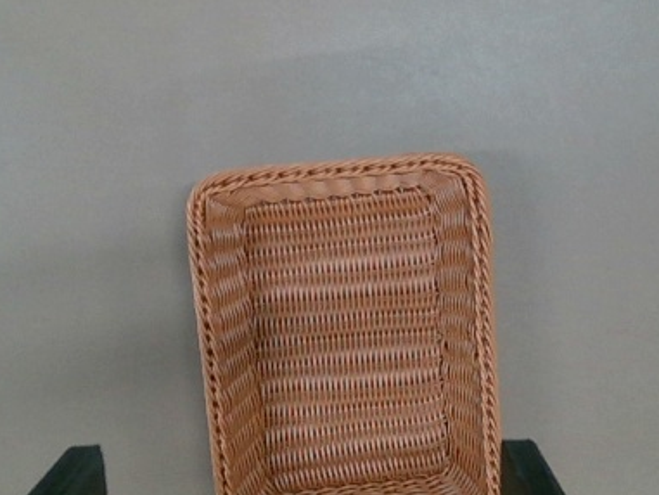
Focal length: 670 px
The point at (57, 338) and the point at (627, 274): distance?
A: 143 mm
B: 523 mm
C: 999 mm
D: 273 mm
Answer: B
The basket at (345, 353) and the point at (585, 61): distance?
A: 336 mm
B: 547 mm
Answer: A
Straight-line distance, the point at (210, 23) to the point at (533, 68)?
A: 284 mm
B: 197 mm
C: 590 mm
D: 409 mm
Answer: A
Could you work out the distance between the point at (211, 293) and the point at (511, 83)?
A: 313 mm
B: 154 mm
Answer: A
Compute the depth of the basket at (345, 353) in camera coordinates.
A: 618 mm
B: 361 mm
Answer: A
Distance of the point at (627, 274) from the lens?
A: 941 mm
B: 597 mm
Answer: B
